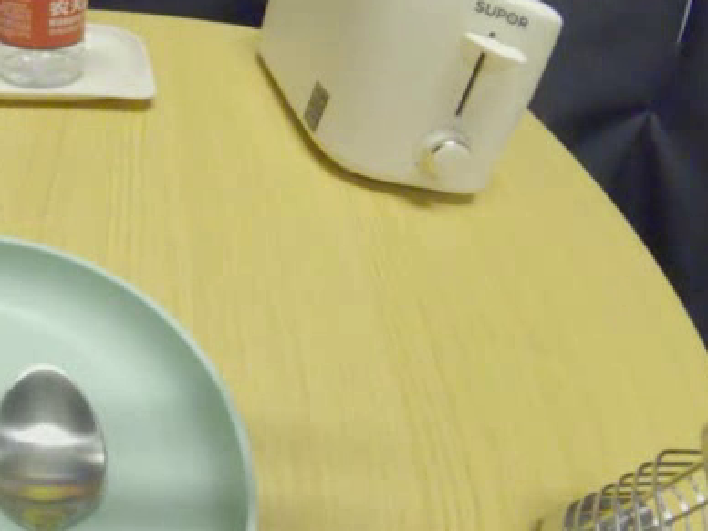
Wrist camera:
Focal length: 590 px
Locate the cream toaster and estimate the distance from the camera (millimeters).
402,57, 309 mm
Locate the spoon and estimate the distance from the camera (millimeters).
42,458, 143 mm
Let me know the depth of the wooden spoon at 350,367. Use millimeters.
Wooden spoon not found
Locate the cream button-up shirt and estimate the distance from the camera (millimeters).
Not visible
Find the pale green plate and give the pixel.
159,351
